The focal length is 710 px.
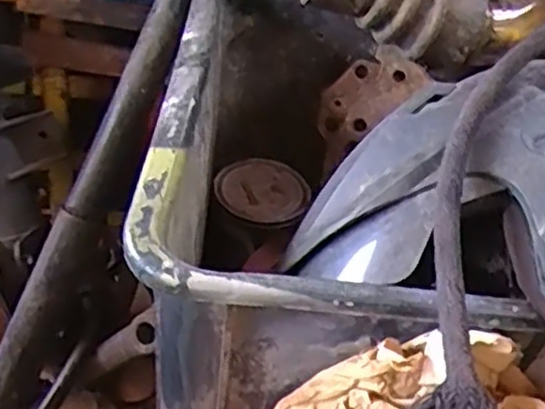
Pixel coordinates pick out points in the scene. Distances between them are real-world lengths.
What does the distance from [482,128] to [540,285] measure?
102 mm

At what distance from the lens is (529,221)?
15.74 inches

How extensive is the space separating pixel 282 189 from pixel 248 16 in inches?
7.61

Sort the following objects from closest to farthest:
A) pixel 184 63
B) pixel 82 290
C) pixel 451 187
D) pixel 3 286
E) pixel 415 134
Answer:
pixel 451 187, pixel 415 134, pixel 184 63, pixel 3 286, pixel 82 290

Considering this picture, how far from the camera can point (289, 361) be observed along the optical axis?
47.3 centimetres

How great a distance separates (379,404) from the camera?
433 mm

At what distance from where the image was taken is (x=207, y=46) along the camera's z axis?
1.905ft

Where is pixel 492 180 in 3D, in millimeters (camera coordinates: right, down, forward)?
(133, -14, 424)

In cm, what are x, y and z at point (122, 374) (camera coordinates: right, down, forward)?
(-15.7, 17.9, 76.3)

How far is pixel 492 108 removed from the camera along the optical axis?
0.439 m

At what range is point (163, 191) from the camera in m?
0.445

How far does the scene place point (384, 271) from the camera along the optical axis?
0.433 metres

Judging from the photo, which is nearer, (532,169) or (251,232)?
(532,169)

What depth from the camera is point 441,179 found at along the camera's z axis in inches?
16.43

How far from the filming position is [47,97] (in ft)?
2.675

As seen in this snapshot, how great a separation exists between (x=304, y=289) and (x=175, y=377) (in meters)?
0.147

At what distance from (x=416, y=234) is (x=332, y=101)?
0.829 ft

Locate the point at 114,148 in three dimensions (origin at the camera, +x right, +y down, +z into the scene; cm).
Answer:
(-15.7, -5.6, 72.1)

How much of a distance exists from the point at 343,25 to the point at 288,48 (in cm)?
5.9

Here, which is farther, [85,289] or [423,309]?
[85,289]

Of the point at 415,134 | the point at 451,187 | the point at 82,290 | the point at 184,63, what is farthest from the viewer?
the point at 82,290

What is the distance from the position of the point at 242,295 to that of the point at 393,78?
313mm

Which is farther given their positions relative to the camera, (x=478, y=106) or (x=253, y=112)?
(x=253, y=112)
